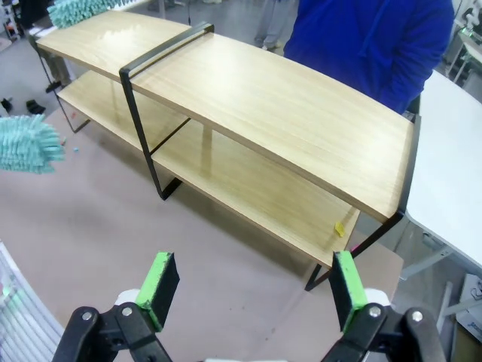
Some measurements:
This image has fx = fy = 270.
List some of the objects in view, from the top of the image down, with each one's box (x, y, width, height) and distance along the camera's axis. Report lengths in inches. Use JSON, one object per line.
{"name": "white folding table", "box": [401, 72, 81, 255], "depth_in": 28.4}
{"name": "teal microfiber duster", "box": [0, 115, 65, 58], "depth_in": 13.4}

